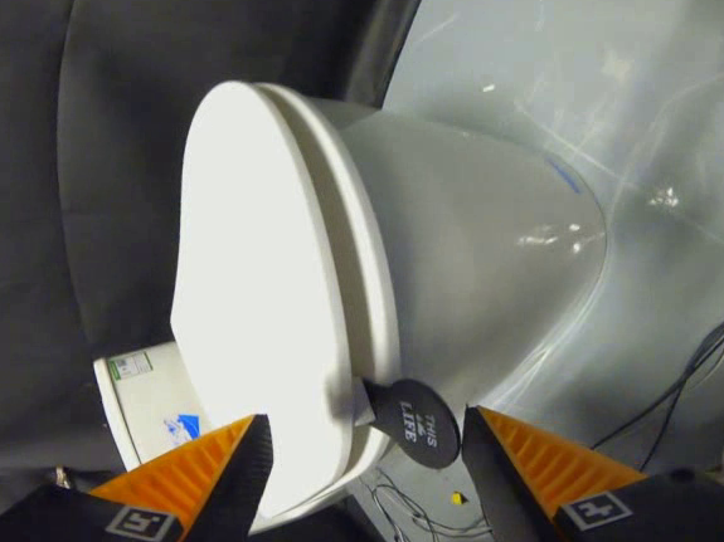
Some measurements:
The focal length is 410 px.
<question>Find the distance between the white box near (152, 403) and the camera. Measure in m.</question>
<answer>0.490 metres</answer>
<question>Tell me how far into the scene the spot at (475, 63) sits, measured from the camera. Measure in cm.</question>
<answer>43.2 centimetres</answer>
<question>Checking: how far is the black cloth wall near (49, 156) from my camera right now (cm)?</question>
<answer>47.0 centimetres</answer>
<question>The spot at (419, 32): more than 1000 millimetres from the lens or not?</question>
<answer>No</answer>
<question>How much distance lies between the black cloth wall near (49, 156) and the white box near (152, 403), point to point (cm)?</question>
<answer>44.5 centimetres</answer>
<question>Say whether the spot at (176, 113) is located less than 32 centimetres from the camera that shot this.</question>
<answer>No</answer>
